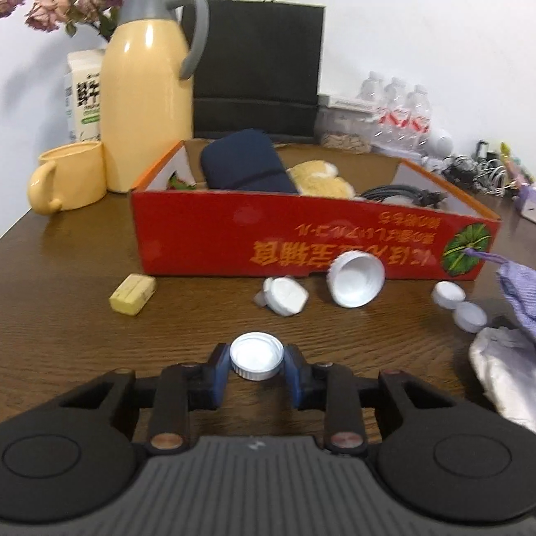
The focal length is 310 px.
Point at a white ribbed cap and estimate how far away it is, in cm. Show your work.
Pixel: (257, 361)
Edges: (249, 380), (261, 332)
Size in pixels = √((261 - 249)² + (380 - 332)²) = 49 px
Physical size ≈ 2.7 cm
Depth = focal length · physical size / size in pixels = 310 · 2.7 / 49 = 17.1 cm
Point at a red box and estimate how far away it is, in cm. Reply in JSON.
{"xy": [313, 243], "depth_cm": 22.7}
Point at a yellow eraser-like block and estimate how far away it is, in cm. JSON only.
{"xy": [133, 294], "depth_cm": 20.2}
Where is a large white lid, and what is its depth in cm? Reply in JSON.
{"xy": [357, 280], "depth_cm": 22.2}
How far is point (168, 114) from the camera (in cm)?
35.8
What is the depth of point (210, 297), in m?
0.224
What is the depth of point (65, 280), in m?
0.228
